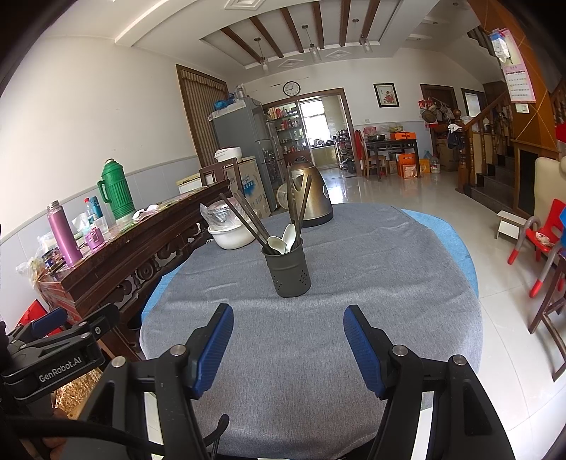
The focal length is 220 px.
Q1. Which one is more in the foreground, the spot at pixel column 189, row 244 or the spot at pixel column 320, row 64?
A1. the spot at pixel column 189, row 244

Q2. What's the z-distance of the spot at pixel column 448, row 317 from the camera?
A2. about 26 centimetres

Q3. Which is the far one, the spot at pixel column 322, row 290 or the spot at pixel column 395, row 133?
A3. the spot at pixel column 395, row 133

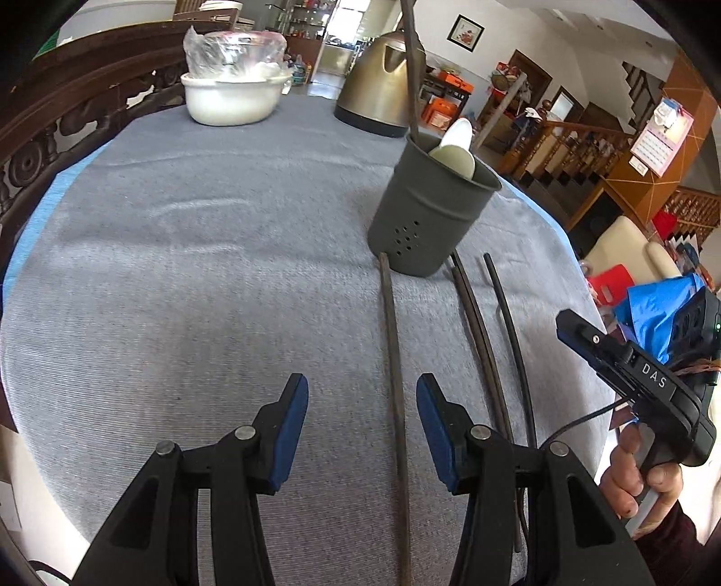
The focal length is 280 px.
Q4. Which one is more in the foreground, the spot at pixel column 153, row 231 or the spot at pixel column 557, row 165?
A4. the spot at pixel column 153, row 231

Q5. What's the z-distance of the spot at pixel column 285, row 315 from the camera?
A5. about 17 centimetres

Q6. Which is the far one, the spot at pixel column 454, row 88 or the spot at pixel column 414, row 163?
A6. the spot at pixel column 454, row 88

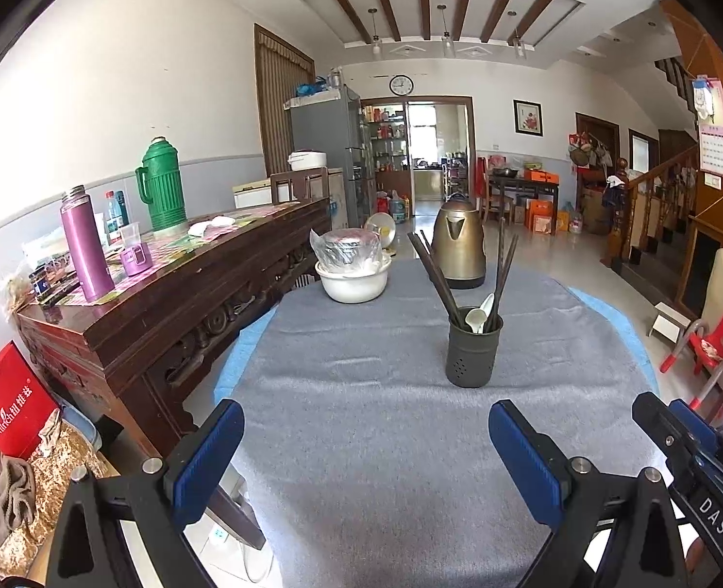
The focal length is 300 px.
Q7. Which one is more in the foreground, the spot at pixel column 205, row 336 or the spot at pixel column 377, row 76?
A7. the spot at pixel column 205, row 336

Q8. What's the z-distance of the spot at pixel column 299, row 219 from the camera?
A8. about 89 centimetres

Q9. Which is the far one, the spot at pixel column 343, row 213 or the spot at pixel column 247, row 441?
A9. the spot at pixel column 343, row 213

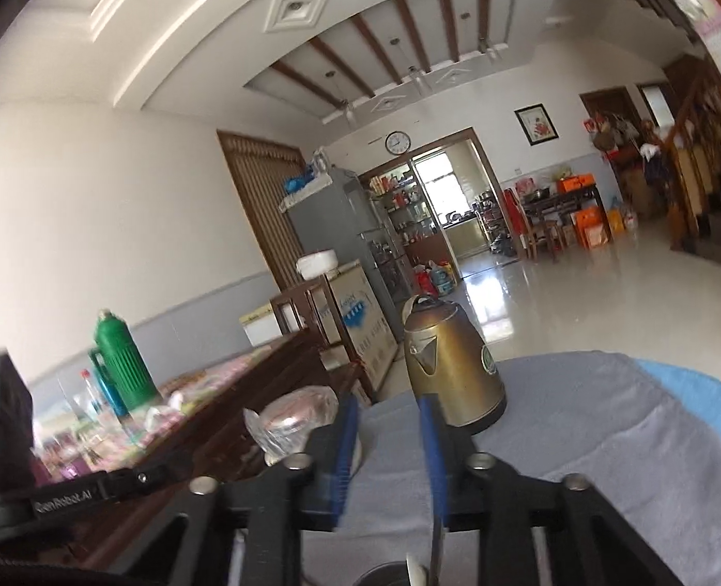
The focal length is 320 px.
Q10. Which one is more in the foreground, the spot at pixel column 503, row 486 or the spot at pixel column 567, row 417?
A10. the spot at pixel column 503, row 486

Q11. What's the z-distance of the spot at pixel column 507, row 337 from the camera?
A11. about 203 centimetres

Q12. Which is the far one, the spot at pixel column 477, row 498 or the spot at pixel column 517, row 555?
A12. the spot at pixel column 477, row 498

